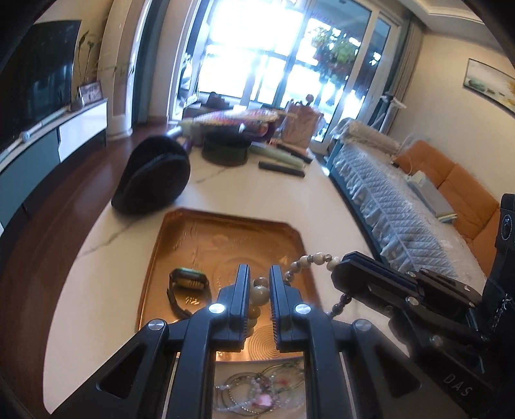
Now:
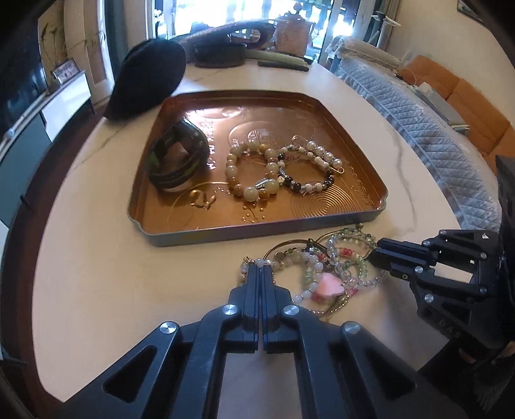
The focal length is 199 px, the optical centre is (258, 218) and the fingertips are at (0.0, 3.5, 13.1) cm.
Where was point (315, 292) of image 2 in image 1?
[254, 402]
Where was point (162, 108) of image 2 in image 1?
[164, 221]
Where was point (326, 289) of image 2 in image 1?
[262, 402]
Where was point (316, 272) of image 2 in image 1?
[257, 393]
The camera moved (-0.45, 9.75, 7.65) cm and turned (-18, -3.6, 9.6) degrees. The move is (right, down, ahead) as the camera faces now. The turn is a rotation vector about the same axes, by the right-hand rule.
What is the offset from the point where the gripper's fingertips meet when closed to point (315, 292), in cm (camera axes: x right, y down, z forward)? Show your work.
Match in image 1: (254, 402)
Lens distortion: too large to triangulate
Depth by eye ≈ 13.4 cm
Right of the camera ≈ 4.2 cm
Down from the camera ≈ 5.4 cm
From the fingertips = (right, down, depth) - fingertips = (4.2, 5.4, 13.4) - (0.0, 3.5, 13.1) = (4.2, 1.9, 0.3) cm
If I closed now, would that point be between the fingertips? no
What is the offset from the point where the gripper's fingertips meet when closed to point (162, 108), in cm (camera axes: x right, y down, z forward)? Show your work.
Match in image 1: (164, 221)
Lens distortion: too large to triangulate
Depth by eye ≈ 23.5 cm
Right of the camera ≈ -14.1 cm
Down from the camera ≈ -16.2 cm
From the fingertips = (right, down, depth) - fingertips = (-14.1, -16.2, 23.5) - (0.0, 3.5, 13.1) = (-14.1, -19.7, 10.4) cm
If I closed now, would that point be between the fingertips? no
